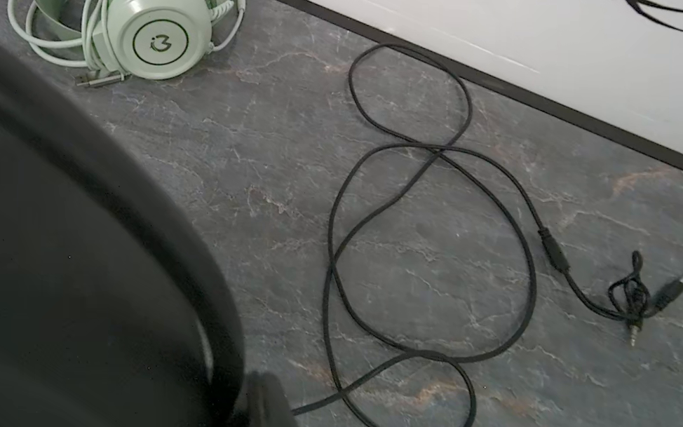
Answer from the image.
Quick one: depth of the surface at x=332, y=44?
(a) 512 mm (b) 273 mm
(a)
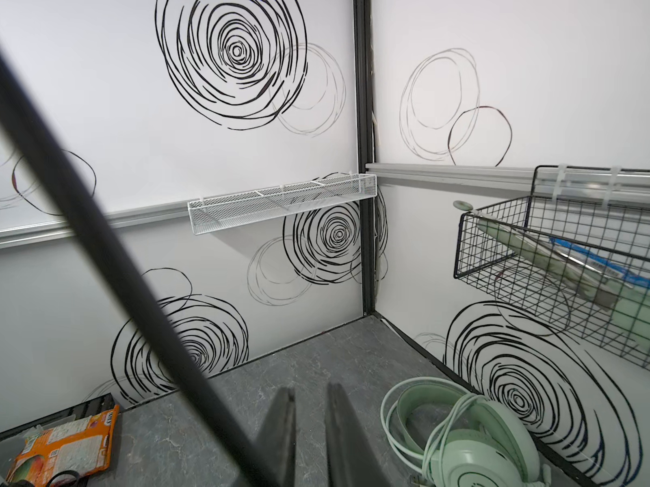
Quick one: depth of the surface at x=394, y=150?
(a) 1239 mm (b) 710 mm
(b)
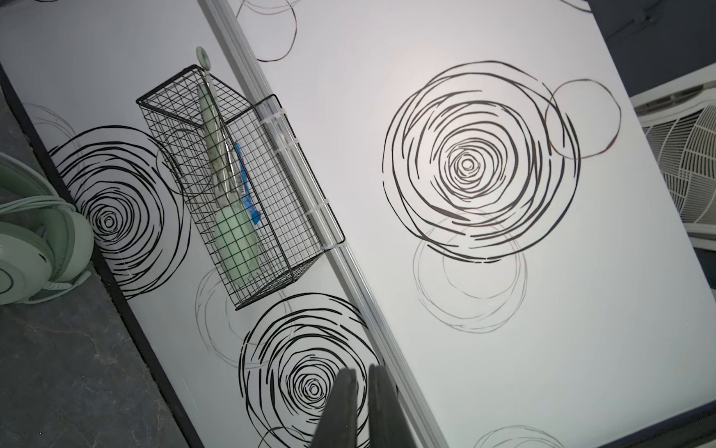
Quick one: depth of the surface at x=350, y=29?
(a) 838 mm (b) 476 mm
(b)
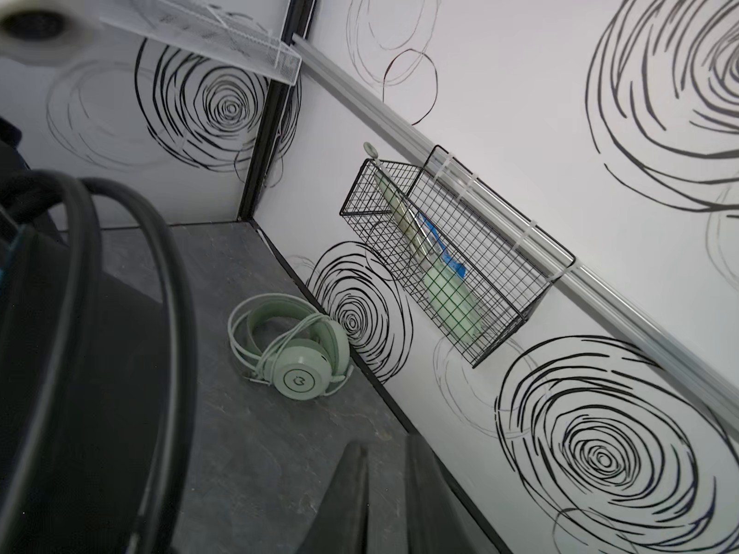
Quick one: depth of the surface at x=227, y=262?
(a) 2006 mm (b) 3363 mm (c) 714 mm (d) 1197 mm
(c)
